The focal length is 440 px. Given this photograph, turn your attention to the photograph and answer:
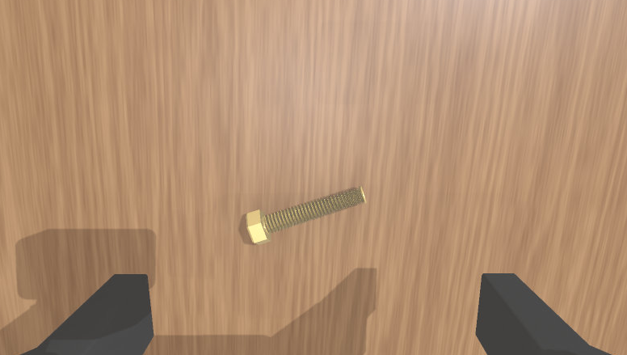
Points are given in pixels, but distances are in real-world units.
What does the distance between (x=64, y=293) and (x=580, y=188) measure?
8.90 inches

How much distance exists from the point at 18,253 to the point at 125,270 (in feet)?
0.147

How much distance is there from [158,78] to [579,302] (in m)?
0.206

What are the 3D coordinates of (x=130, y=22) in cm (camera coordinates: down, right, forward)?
(-5.8, -6.9, 16.7)

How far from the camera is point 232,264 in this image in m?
0.192

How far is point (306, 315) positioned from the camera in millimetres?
199

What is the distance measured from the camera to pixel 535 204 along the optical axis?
187 millimetres

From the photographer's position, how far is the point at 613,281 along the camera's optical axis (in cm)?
19.6

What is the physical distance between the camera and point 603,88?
0.573 ft

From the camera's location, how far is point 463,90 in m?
0.174

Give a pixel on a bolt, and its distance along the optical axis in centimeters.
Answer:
(298, 214), 17.6 centimeters

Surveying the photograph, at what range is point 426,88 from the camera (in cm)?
17.4

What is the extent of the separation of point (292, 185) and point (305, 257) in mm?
33

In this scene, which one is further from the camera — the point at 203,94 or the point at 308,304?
the point at 308,304

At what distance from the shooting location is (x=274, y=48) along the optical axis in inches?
6.68

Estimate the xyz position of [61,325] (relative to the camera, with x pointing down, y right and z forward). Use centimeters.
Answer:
(3.3, -5.6, 10.0)

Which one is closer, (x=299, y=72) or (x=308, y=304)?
(x=299, y=72)
